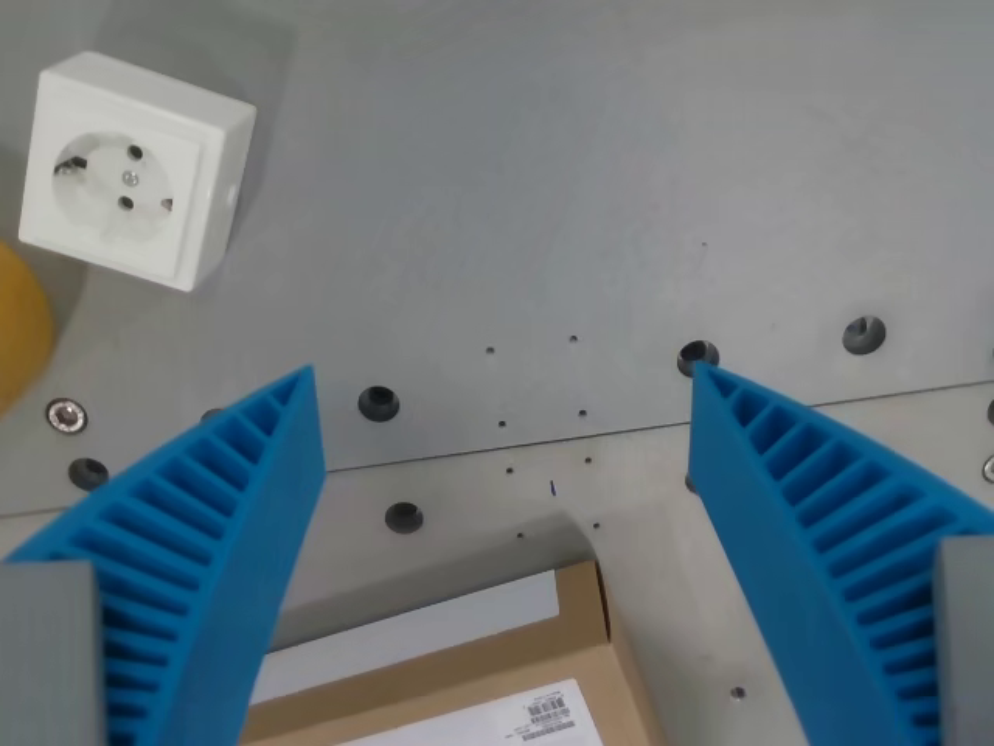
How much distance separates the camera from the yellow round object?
37 centimetres.
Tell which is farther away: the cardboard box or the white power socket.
The cardboard box.
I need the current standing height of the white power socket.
5 centimetres.
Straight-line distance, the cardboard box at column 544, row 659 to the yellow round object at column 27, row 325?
25 centimetres.
